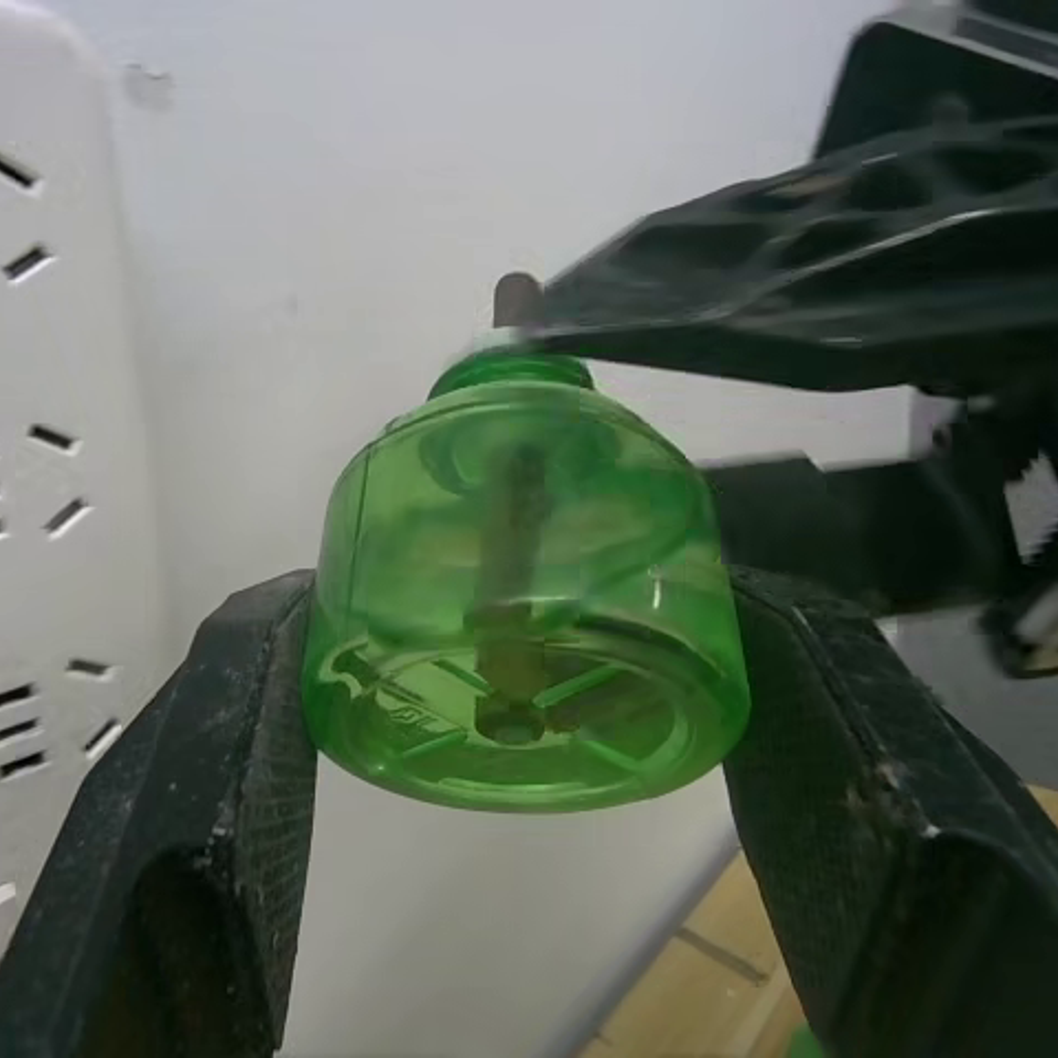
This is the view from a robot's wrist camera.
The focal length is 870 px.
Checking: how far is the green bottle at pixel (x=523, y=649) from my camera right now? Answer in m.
Approximately 0.071 m.

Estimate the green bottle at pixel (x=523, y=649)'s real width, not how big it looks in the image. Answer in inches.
1.5 in wide.

